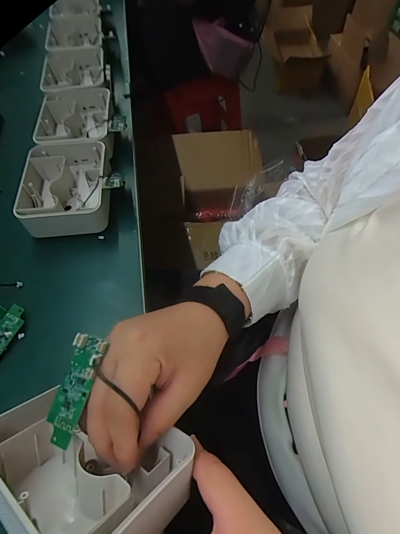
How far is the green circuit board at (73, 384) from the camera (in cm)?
20.5
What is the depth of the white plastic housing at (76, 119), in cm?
45.4
